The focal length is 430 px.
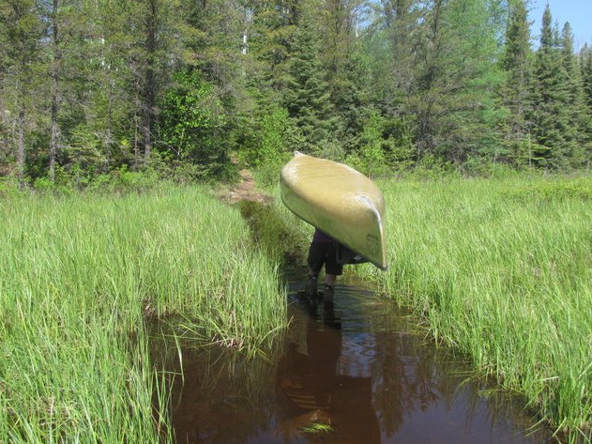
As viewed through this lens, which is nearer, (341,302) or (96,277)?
(96,277)

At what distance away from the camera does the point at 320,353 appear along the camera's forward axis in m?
4.09

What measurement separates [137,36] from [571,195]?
13.1 m

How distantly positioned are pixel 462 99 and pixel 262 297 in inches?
795

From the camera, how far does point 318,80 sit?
2253 centimetres

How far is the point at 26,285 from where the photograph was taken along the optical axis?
124 inches

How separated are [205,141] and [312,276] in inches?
476

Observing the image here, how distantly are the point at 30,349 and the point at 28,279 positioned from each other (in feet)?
3.85

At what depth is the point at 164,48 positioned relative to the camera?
47.0ft

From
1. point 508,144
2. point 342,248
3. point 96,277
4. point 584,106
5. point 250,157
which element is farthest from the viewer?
point 584,106

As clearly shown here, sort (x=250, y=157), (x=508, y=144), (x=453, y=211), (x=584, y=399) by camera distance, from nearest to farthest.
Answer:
(x=584, y=399), (x=453, y=211), (x=250, y=157), (x=508, y=144)

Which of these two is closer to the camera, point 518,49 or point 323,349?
point 323,349

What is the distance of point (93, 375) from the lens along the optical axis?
239 centimetres

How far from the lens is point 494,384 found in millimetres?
3515

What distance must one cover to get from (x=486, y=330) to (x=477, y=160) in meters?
21.8

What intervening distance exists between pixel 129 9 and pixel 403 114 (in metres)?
15.4

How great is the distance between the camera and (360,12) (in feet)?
88.6

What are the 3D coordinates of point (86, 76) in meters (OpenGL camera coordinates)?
(-6.10, 4.24, -12.35)

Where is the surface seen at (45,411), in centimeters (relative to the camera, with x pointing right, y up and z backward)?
(-133, -101, -230)

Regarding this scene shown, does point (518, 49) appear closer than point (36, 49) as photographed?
No

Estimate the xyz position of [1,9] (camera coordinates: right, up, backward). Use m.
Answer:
(-7.46, 5.37, -10.65)

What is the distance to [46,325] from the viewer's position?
109 inches

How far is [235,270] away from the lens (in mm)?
4580
